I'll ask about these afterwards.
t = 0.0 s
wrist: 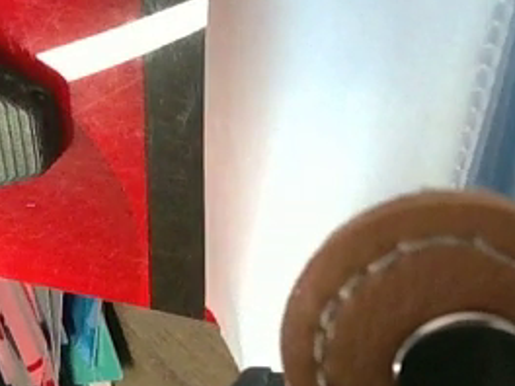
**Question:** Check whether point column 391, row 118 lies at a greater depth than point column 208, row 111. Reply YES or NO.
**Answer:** NO.

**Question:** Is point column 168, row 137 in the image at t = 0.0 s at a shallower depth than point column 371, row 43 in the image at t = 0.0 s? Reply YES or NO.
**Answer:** NO.

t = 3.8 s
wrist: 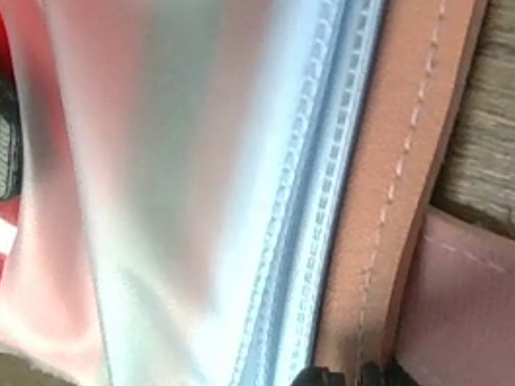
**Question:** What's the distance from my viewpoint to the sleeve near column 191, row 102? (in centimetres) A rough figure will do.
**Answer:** 9 centimetres.

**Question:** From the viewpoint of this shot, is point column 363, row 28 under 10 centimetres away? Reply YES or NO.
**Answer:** YES.

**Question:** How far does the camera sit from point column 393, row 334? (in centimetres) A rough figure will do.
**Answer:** 9 centimetres.

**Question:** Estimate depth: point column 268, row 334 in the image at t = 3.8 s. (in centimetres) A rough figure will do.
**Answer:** 10 centimetres.

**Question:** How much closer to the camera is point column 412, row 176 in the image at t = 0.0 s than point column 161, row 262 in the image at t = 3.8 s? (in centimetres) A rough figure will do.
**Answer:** 2 centimetres.

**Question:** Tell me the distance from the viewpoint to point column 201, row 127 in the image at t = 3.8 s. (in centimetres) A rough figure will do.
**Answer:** 9 centimetres.

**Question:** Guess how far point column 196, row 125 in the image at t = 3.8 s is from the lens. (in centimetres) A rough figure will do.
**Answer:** 9 centimetres.

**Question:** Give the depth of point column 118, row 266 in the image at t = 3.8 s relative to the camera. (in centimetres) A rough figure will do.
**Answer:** 11 centimetres.

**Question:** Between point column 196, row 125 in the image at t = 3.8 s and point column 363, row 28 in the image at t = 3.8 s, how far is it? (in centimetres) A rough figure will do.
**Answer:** 3 centimetres.

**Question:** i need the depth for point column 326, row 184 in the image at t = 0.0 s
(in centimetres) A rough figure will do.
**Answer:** 10 centimetres.

